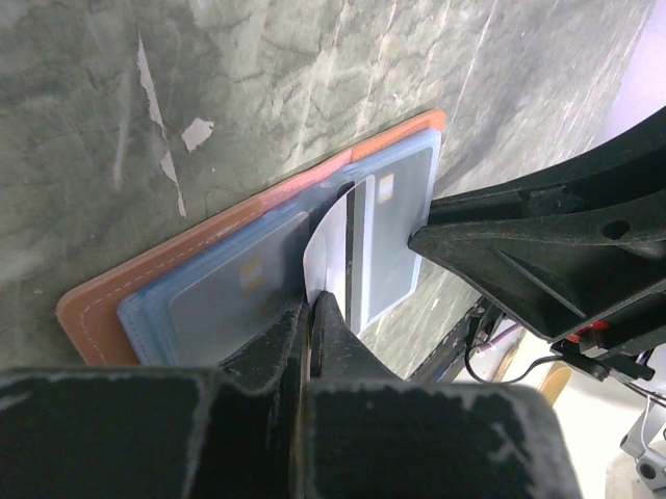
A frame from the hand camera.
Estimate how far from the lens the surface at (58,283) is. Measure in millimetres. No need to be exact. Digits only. 89
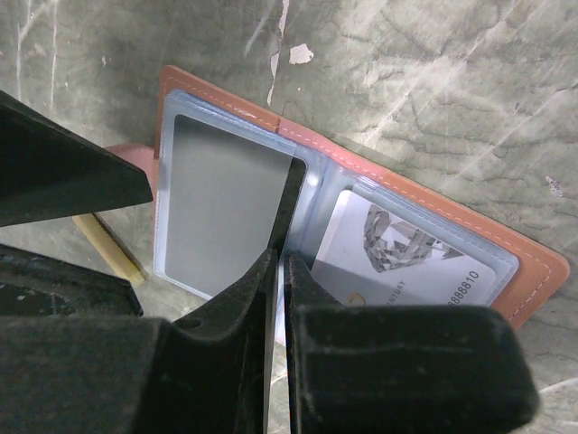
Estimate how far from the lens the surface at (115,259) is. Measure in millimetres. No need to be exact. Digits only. 217
